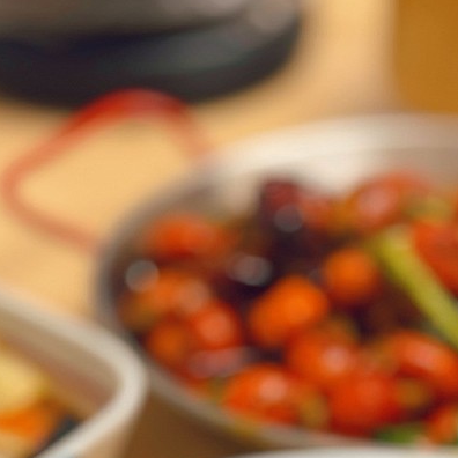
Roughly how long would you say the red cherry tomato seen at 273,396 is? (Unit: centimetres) Roughly 3.4 cm.
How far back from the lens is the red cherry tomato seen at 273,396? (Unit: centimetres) Roughly 62.8 cm.
